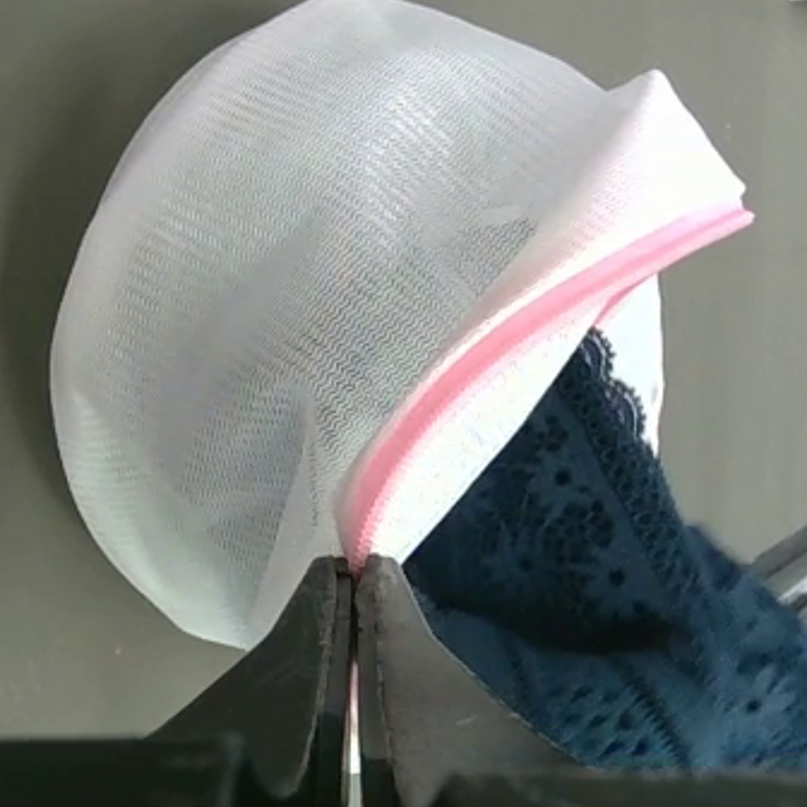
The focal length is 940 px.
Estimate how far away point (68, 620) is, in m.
0.226
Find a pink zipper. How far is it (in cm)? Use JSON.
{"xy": [628, 267], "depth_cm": 14.4}
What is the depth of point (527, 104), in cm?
17.6
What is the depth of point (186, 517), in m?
0.190
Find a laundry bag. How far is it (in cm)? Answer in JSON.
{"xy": [371, 224], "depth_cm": 17.3}
